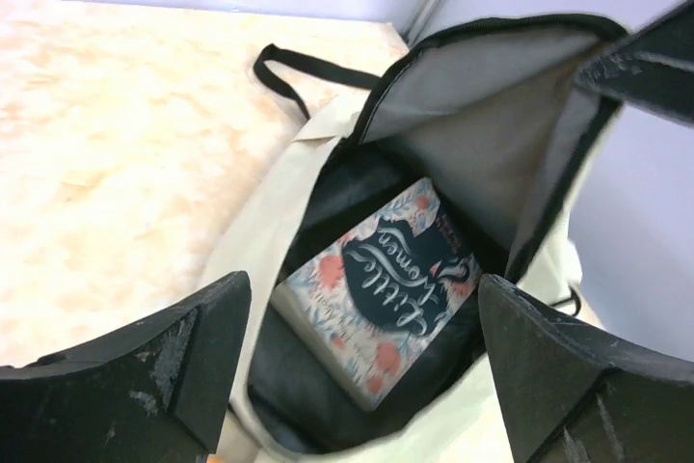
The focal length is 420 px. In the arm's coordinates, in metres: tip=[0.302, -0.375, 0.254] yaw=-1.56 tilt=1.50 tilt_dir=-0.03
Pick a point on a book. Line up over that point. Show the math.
Book: pixel (370, 299)
Going straight down, the gripper lands at: (231, 418)
Offset right in the picture: about 0.091 m
Offset up in the picture: about 0.093 m
Picture right, in the arm's axes = (cos(yaw), sin(yaw)) = (cos(-1.56), sin(-1.56)) = (0.011, -1.000)
Picture up, in the arm's axes = (-sin(yaw), cos(yaw)) = (1.000, 0.011)
Move = offset right * picture right + offset up * picture up = 0.091 * (0.011, -1.000) + 0.093 * (1.000, 0.011) = (0.094, -0.090) m
New position = tip + move = (0.302, -0.375) + (0.094, -0.090) = (0.396, -0.465) m
Distance to move = sqrt(0.094^2 + (-0.090)^2) = 0.130 m
Lined up before moving (within 0.02 m)? 0.130 >= 0.02, so no
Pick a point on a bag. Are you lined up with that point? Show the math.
Bag: pixel (475, 118)
Going straight down, the gripper lands at: (231, 418)
Offset right in the picture: about 0.118 m
Offset up in the picture: about 0.196 m
Picture right, in the arm's axes = (cos(yaw), sin(yaw)) = (cos(-1.56), sin(-1.56)) = (0.011, -1.000)
Picture up, in the arm's axes = (-sin(yaw), cos(yaw)) = (1.000, 0.011)
Move = offset right * picture right + offset up * picture up = 0.118 * (0.011, -1.000) + 0.196 * (1.000, 0.011) = (0.197, -0.116) m
New position = tip + move = (0.302, -0.375) + (0.197, -0.116) = (0.499, -0.491) m
Distance to move = sqrt(0.197^2 + (-0.116)^2) = 0.229 m
Lined up (within 0.02 m)? 0.229 >= 0.02, so no
